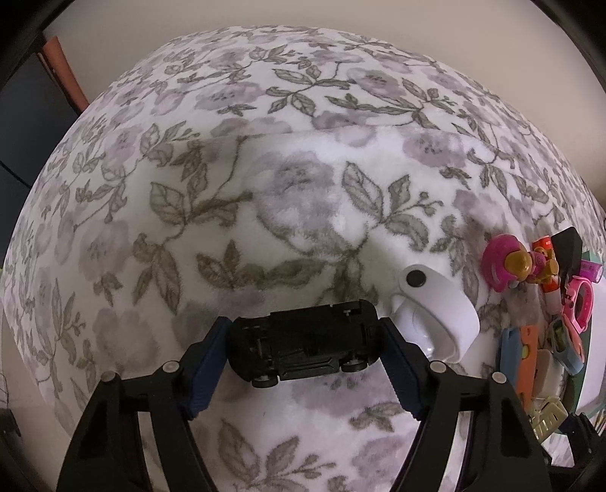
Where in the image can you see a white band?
(436,314)

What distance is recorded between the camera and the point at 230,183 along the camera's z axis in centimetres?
15.4

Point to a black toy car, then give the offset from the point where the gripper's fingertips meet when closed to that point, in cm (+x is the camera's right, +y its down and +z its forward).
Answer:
(299, 348), offset (-0.1, 0.4, -3.3)

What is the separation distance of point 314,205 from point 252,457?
0.170m

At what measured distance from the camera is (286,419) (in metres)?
0.112

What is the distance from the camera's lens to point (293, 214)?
5.81 inches

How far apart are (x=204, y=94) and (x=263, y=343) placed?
10.14 inches

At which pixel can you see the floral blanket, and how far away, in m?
(303, 189), 0.153 m

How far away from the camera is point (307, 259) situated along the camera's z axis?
0.456 feet

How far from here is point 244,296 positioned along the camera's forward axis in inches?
5.21

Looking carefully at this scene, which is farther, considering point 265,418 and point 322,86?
point 322,86

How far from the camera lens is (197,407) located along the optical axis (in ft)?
0.203

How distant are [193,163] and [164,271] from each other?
89 millimetres

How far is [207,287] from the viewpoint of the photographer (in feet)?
0.439

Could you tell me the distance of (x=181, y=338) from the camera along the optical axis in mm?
124

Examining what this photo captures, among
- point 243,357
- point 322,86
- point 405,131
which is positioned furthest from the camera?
point 322,86

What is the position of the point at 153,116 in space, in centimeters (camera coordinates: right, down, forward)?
(-16.9, -16.3, 18.7)

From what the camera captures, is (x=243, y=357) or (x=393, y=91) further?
(x=393, y=91)

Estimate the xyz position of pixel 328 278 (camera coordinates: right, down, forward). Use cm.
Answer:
(1.5, 1.1, 13.6)

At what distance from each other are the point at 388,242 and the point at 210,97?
230mm
